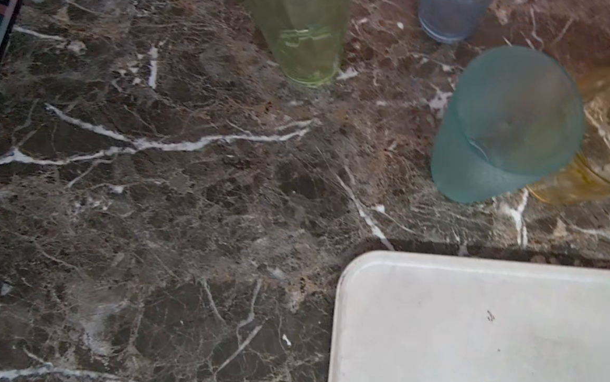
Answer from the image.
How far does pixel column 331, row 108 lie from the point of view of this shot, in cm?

I'd say 33.2 cm.

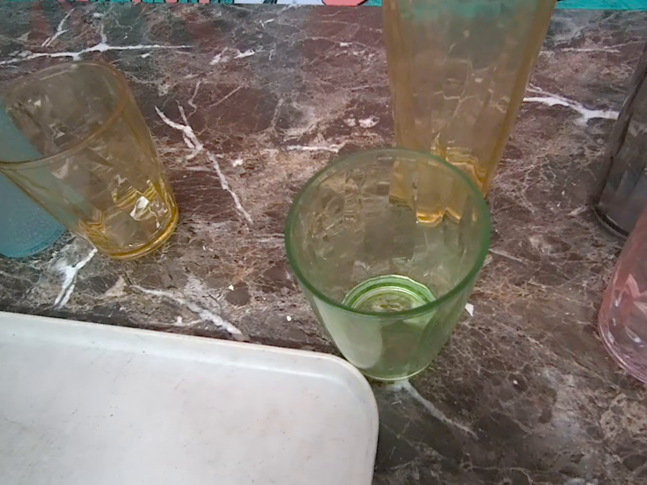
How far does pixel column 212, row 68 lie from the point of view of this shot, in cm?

I'd say 43.2 cm.

